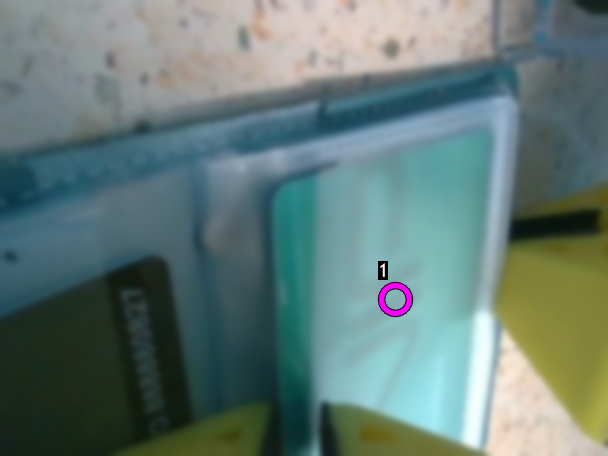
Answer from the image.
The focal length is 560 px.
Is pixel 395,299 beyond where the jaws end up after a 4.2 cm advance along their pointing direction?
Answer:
No
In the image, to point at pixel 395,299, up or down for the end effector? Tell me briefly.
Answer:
Up in the wrist-cam view.
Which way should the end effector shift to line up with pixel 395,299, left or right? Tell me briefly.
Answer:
Pretty sure it's right.
